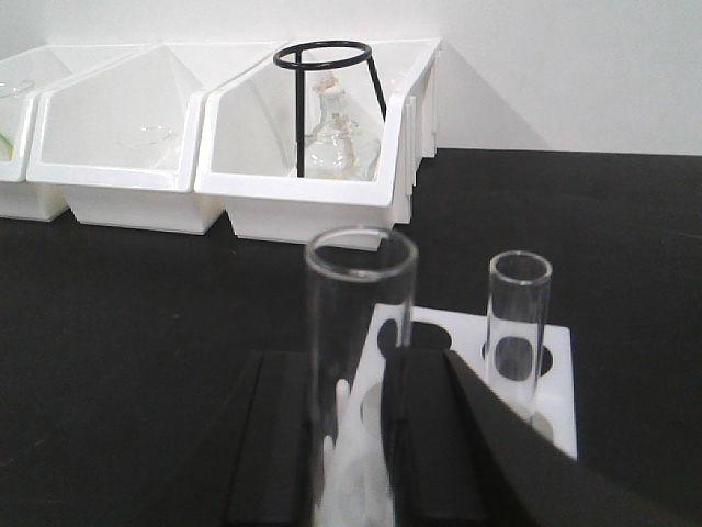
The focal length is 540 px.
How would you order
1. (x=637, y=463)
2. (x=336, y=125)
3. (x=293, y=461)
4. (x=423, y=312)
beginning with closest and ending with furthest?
(x=293, y=461) < (x=637, y=463) < (x=423, y=312) < (x=336, y=125)

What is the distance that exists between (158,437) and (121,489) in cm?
3.1

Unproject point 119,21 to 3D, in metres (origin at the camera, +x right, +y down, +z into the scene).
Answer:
(-0.258, -0.250, 0.611)

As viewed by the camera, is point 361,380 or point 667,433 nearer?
point 361,380

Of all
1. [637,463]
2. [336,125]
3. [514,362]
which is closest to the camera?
[514,362]

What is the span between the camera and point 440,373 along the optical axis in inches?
4.22

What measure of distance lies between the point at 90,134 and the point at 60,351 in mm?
230

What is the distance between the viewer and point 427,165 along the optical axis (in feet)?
1.793

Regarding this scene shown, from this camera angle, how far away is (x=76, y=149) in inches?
19.09

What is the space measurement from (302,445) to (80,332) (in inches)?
13.03

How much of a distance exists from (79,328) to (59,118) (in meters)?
0.204

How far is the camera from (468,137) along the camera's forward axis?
57.2cm

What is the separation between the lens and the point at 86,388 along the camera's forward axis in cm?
32.3

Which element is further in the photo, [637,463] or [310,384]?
[637,463]

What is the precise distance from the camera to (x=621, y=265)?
38.4 cm

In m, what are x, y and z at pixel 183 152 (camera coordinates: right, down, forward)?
(-0.128, -0.072, 0.418)

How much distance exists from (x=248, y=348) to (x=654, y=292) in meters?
0.264

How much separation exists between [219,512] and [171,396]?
266 mm

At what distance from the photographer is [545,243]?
1.356 ft

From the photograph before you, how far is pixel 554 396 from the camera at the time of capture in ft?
0.958

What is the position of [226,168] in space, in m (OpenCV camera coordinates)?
(-0.098, -0.061, 0.432)

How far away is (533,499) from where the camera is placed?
0.211 ft
